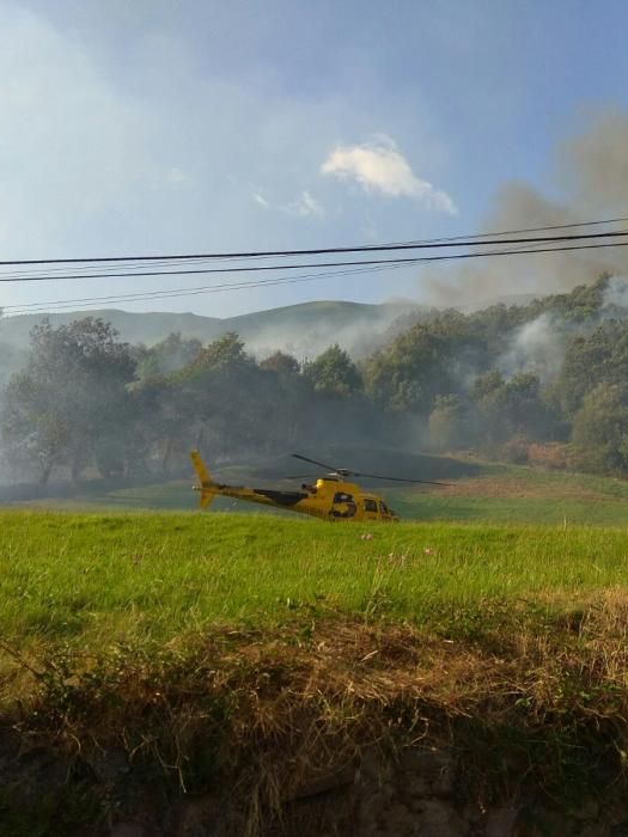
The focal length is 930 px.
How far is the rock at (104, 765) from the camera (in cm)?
652.3
